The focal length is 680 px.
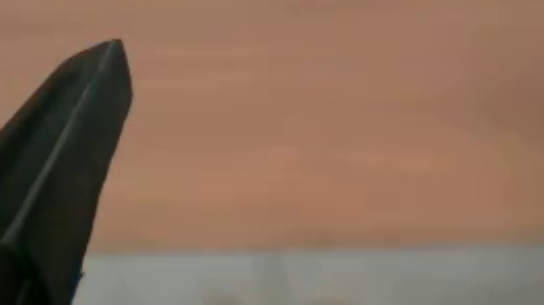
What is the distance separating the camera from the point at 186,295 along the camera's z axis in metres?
0.47

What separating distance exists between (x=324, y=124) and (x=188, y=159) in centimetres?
9.4

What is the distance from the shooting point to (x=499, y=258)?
0.43m

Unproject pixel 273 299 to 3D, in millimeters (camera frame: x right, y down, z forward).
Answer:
(2, 102, 483)

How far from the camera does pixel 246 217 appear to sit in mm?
414

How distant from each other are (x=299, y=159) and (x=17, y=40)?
0.29 meters

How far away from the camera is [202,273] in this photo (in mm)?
454

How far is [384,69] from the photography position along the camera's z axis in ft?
1.64

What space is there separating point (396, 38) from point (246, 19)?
0.13 metres

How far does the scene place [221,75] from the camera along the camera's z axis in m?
0.52

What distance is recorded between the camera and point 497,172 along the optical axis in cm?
41.4

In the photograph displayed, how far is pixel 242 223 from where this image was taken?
41.0 cm

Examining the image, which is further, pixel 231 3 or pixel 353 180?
pixel 231 3

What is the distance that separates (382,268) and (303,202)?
7.7cm

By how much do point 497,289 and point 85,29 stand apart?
1.286 ft

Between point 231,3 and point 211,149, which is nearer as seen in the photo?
point 211,149

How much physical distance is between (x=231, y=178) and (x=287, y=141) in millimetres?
47

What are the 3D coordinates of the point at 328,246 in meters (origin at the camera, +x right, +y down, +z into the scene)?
(0.035, 0.055, 0.407)

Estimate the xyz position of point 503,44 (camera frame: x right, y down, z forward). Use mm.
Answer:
(179, -83, 502)

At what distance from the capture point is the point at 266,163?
0.44 metres
